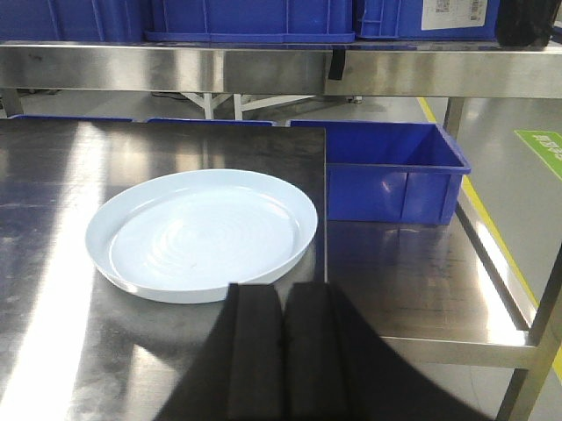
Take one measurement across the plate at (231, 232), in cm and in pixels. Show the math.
Physical span ≈ 17.4 cm
Endpoints: (87, 249), (316, 223)
Apparent span = √((316 - 87)² + (249 - 223)²) = 230 px
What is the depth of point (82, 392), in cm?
23.7
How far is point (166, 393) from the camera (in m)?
0.240
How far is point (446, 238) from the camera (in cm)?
110.7
